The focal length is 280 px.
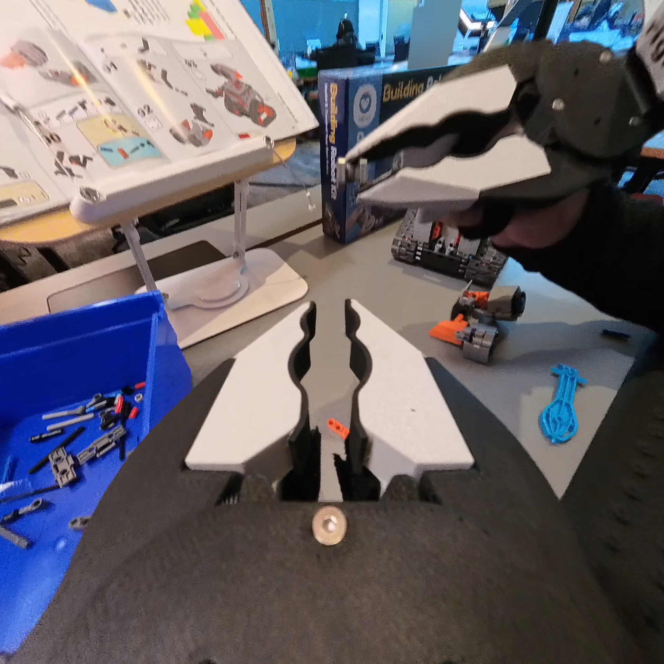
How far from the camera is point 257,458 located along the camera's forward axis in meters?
0.064

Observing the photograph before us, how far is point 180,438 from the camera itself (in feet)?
0.224

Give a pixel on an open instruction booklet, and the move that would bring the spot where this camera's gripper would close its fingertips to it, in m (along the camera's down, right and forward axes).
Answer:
(144, 108), offset (-0.193, -0.175, 0.108)

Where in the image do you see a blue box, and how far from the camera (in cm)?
(338,144), 38.9 cm

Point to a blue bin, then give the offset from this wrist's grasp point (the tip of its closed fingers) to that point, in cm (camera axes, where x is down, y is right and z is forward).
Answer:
[90, 323], offset (0.8, -21.3, 9.4)

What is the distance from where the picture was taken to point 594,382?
0.280m

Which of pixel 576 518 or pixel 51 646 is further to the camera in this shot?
pixel 576 518

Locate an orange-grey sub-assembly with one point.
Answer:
[474,323]

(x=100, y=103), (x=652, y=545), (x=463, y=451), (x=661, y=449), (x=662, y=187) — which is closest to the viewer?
(x=463, y=451)

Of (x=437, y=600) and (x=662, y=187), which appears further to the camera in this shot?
(x=662, y=187)

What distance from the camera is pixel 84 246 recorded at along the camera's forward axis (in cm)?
219.4

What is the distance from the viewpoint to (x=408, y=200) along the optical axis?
0.502 feet

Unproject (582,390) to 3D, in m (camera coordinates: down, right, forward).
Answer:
(0.058, 0.247, 0.275)

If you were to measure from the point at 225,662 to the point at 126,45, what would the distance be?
424 mm

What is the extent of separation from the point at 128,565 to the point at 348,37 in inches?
193.86

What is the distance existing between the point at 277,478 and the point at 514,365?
1.012 ft

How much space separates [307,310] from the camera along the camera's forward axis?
0.122 metres

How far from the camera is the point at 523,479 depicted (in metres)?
0.060

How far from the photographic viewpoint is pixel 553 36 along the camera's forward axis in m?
3.604

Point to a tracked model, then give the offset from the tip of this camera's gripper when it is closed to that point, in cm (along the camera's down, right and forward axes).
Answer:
(449, 248), offset (-10.2, 16.4, 23.8)

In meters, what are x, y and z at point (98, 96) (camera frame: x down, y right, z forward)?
(-0.199, -0.198, 0.236)

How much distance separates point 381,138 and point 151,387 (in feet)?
0.661
